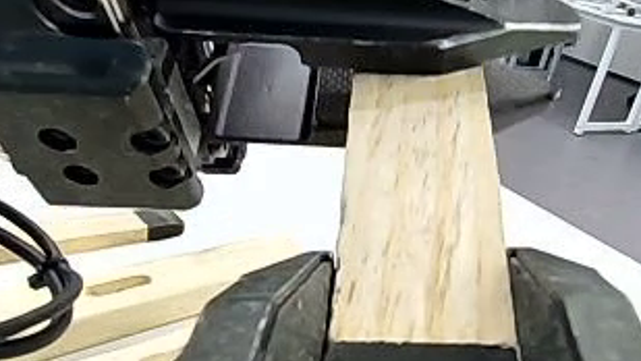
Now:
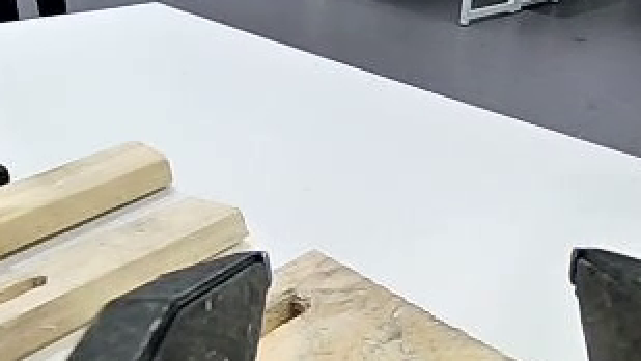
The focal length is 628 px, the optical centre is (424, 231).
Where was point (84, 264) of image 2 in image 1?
hidden
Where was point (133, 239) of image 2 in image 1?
hidden
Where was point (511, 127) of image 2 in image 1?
[639, 276]
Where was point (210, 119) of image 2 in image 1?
hidden
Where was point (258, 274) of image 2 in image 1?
on the gripper
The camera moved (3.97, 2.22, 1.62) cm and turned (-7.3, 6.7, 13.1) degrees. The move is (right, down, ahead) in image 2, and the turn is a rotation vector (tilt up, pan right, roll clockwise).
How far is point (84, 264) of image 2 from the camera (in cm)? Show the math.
In image 1: hidden, so can't triangulate
Depth ~ 28.5 cm
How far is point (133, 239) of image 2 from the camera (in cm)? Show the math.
In image 1: hidden, so can't triangulate
Depth ~ 30.2 cm
